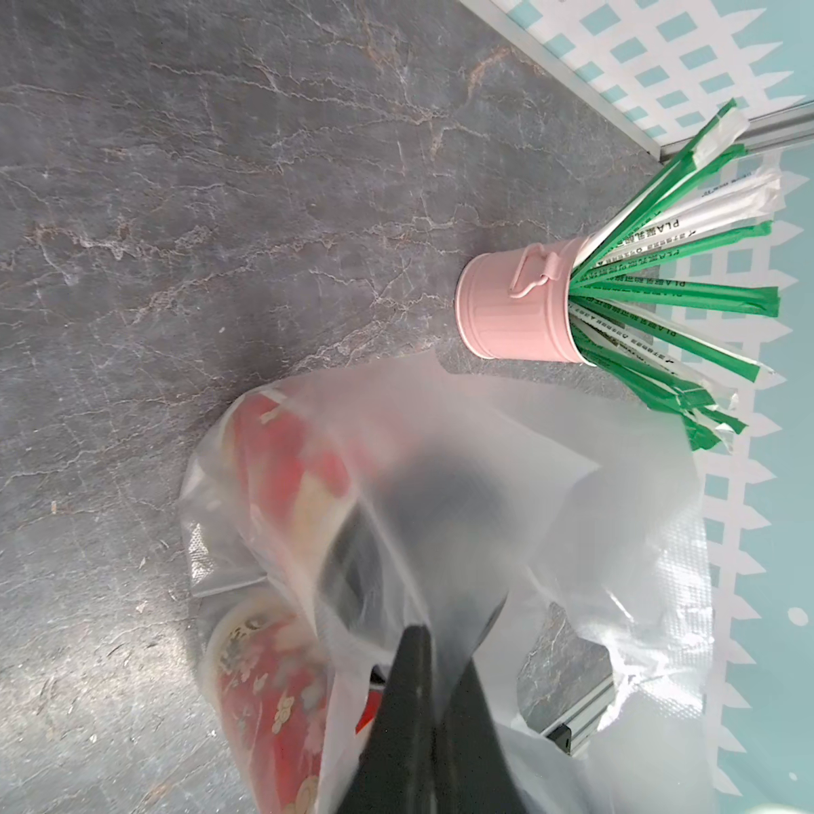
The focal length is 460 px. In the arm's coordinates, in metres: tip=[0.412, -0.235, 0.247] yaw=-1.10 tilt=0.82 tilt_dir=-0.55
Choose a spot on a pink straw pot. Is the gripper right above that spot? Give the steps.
Pink straw pot: at (513, 289)
Where the gripper would land: (161, 464)
Error right in the image: about 0.230 m
Error up in the image: about 0.106 m
Image right, in the arm's axes = (cos(yaw), sin(yaw)) = (cos(-1.10), sin(-1.10)) = (0.454, -0.891)
Image up, in the arm's axes = (-sin(yaw), cos(yaw)) = (0.891, 0.454)
Move = error right * image right + error up * image up = 0.230 * (0.454, -0.891) + 0.106 * (0.891, 0.454) = (0.199, -0.157) m
Goal = tip + move = (0.412, -0.235) + (0.199, -0.157) = (0.611, -0.392) m
Distance to move = sqrt(0.199^2 + (-0.157)^2) = 0.253 m
Lined up (within 0.02 m)? 0.253 >= 0.02, so no
